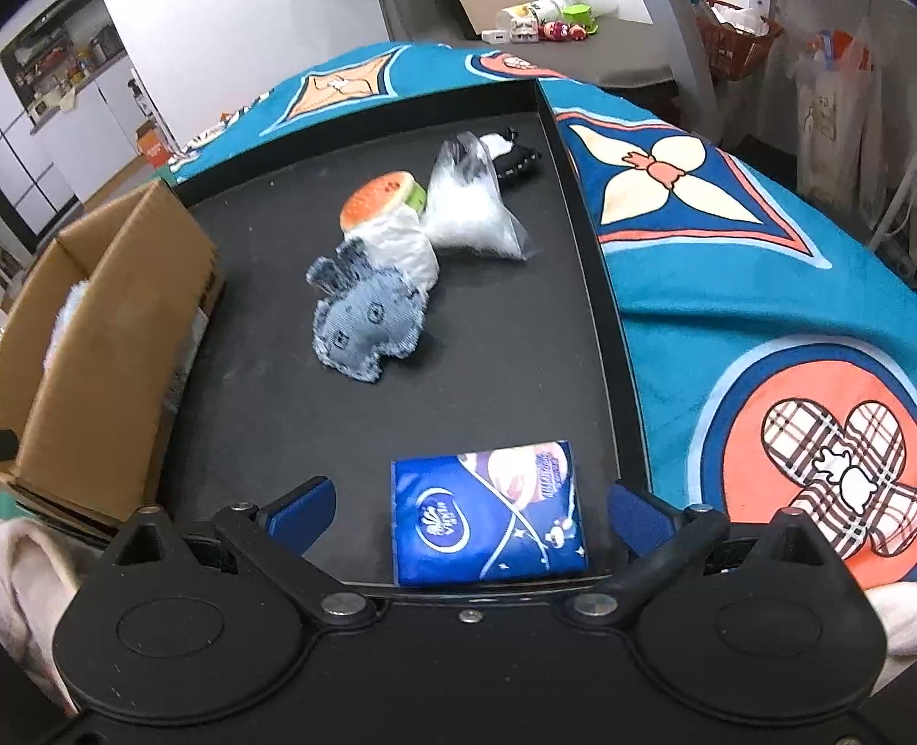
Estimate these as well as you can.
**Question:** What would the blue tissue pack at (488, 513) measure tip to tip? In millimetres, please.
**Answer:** 67mm

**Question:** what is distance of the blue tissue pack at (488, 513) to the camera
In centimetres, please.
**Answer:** 14.3cm

